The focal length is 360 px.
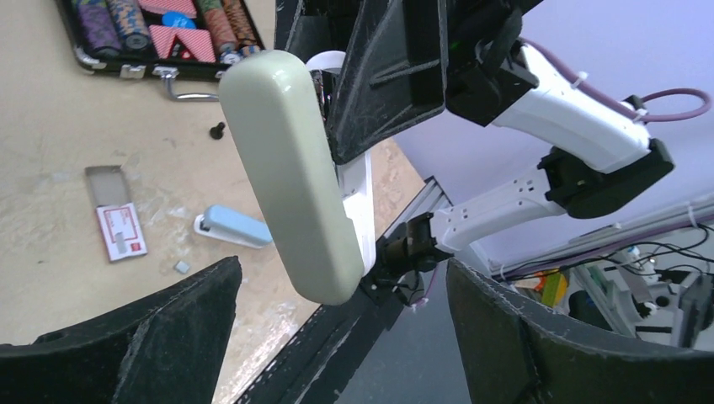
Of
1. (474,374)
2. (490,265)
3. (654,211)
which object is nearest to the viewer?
(474,374)

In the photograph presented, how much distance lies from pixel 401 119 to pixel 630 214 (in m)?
0.77

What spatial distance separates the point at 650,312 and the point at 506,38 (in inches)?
55.39

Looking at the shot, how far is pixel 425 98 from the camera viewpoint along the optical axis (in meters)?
0.18

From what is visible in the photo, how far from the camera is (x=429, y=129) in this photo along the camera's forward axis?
0.86 metres

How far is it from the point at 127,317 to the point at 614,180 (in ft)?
1.52

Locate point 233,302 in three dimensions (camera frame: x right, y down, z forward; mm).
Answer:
(-49, 37, 137)

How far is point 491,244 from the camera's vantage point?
917 mm

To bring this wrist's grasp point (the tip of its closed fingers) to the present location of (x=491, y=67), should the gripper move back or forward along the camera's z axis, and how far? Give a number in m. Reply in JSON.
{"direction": "forward", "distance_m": 0.121}

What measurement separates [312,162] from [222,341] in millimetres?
70

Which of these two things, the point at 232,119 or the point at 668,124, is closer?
the point at 232,119

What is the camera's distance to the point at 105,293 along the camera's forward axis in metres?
0.41

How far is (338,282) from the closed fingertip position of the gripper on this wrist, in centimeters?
0.8

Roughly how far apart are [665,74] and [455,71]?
0.57 meters

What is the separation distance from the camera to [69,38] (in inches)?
18.54

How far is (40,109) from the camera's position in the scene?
1.430 feet

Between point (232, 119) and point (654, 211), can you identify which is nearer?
point (232, 119)

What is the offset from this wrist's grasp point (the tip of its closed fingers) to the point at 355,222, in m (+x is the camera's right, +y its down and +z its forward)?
(0.005, -0.017, 0.009)

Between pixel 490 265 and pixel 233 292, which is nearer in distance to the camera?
pixel 233 292

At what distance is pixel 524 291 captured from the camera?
99.7 cm

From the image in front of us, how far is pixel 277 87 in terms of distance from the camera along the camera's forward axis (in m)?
0.11

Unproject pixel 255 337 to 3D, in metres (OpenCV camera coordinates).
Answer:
(-0.148, 0.182, 0.496)

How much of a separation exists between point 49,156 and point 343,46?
429mm

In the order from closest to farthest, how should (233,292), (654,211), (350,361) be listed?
(233,292) → (350,361) → (654,211)

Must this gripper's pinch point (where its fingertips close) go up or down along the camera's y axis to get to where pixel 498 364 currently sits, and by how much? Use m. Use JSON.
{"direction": "down", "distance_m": 0.017}

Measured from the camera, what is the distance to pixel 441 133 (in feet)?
2.80

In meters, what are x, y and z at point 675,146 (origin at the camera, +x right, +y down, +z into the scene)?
(0.559, -0.104, 0.638)
